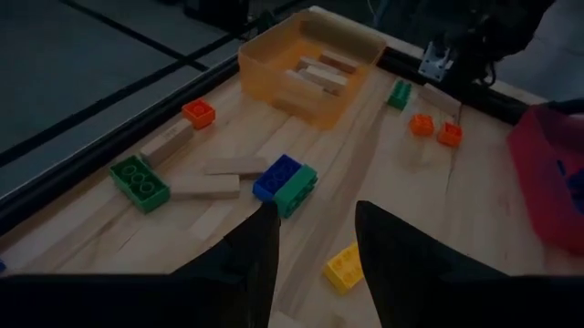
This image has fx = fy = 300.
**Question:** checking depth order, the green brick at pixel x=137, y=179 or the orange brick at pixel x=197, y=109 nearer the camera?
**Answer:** the green brick

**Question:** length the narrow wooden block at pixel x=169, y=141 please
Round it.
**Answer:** 7 centimeters

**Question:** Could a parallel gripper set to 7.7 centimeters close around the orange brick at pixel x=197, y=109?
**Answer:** yep

